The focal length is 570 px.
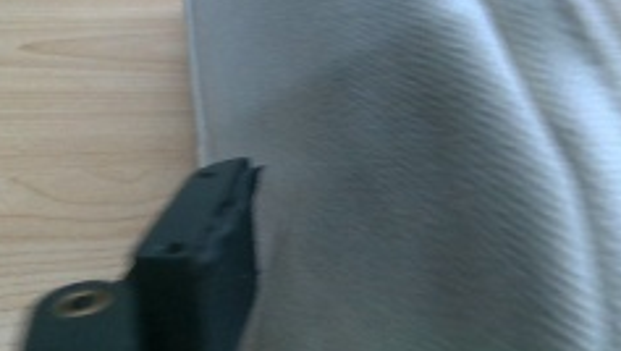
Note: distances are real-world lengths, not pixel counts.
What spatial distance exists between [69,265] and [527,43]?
0.143m

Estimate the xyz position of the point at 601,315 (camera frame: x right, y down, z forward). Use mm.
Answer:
(33, 16, 61)

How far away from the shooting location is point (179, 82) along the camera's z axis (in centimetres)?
21.8

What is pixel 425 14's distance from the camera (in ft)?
0.271

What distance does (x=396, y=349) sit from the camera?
83mm

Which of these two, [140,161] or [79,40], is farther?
[79,40]

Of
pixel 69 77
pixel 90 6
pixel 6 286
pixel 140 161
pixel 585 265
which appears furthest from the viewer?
pixel 90 6

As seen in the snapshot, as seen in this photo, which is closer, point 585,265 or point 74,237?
point 585,265

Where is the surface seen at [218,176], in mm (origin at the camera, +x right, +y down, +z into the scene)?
(-16, 0, 102)

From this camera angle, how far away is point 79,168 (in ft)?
0.624

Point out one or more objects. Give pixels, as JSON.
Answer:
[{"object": "grey fabric", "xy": [446, 226]}]

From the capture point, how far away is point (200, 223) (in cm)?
8.5

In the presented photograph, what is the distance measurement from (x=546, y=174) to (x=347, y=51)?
0.146 feet

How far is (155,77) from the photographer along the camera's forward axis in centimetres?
21.9

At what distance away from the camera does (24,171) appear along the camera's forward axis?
187 millimetres

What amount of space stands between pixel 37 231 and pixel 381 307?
0.127 metres

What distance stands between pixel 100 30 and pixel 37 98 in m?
0.041

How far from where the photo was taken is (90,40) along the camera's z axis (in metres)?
0.228
